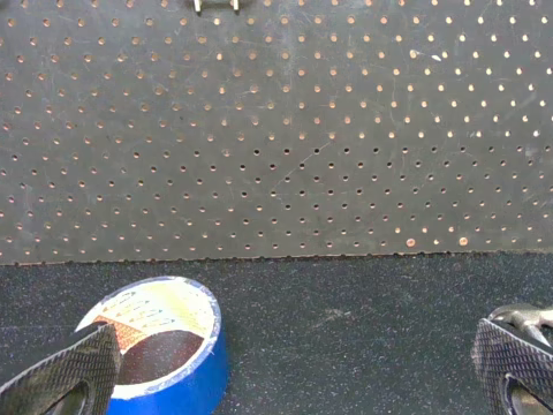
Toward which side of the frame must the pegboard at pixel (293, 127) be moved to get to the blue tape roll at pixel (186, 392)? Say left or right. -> left
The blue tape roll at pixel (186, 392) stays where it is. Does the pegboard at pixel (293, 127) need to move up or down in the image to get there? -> down
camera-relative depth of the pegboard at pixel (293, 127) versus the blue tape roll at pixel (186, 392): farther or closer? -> farther
